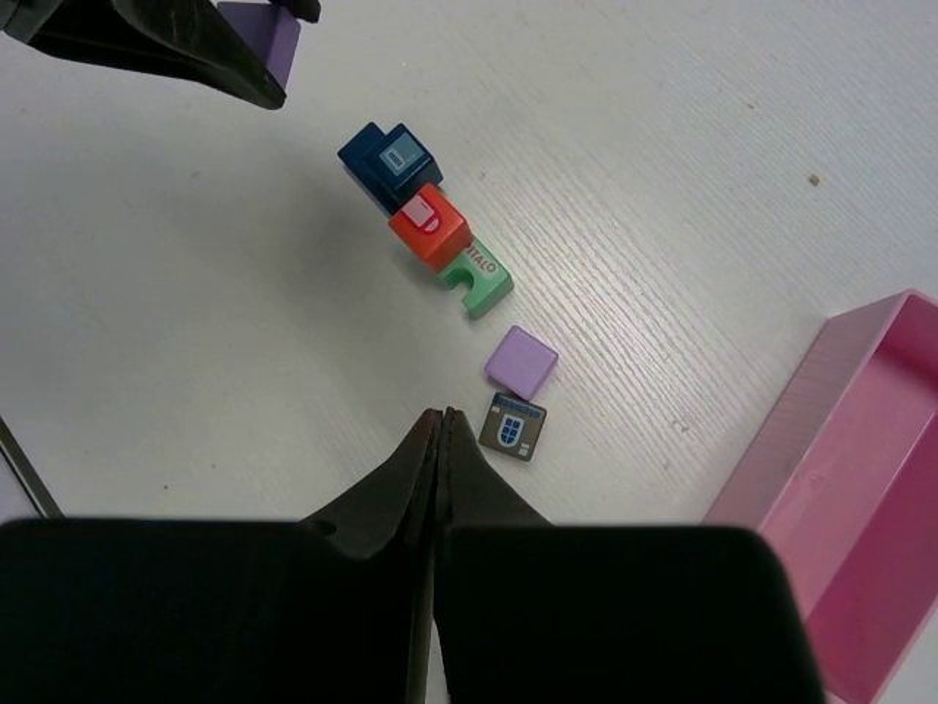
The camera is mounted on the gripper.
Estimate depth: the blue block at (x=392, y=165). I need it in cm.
30.7cm
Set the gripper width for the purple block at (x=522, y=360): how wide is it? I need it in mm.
29mm
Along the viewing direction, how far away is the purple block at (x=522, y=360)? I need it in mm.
304mm
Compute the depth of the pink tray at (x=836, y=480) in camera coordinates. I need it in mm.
302mm
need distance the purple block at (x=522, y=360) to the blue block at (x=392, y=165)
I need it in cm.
12.6cm
